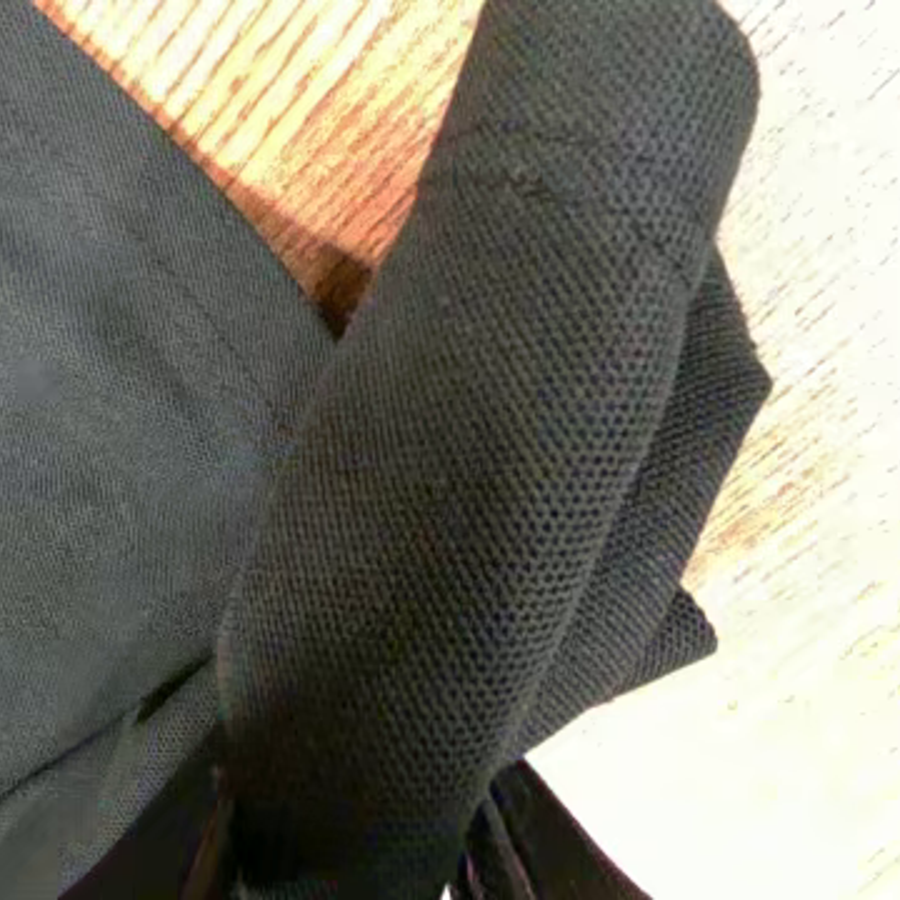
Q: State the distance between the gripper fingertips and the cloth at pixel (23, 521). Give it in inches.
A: Around 3.1 inches to the cloth at pixel (23, 521).
